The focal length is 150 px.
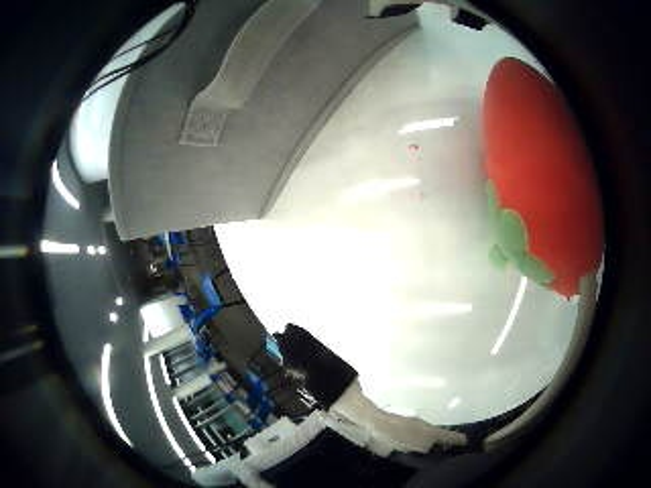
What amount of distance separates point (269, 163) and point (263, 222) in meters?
0.08

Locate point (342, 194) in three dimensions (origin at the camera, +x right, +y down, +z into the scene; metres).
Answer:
(0.017, -0.039, 0.127)

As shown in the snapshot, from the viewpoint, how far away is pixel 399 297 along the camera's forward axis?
11.6cm

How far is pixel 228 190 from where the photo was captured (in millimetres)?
118

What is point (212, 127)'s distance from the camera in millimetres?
67

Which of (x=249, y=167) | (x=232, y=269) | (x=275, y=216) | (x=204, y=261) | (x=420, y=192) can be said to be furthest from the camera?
(x=204, y=261)

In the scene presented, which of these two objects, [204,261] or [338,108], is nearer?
[338,108]

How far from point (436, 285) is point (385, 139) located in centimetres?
11.9

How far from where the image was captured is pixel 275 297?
208 mm

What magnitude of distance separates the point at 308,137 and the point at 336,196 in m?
0.06

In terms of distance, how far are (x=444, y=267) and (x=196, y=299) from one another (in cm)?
537.5

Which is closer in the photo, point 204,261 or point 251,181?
point 251,181

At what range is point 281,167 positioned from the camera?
0.14 m

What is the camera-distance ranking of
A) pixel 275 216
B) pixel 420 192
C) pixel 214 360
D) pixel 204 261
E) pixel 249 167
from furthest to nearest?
pixel 214 360
pixel 204 261
pixel 275 216
pixel 249 167
pixel 420 192

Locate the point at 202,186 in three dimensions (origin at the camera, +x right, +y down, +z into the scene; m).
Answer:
(-0.094, -0.042, 0.095)

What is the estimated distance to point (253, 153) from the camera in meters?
0.11

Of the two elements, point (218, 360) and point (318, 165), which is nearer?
point (318, 165)

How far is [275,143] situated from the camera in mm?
113

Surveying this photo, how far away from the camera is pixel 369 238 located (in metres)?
0.12

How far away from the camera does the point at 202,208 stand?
0.363 feet

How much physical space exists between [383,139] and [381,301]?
0.14 m

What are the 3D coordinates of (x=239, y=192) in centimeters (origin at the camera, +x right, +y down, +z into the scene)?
(-7.9, -4.5, 12.9)

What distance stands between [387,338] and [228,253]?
29.2 centimetres
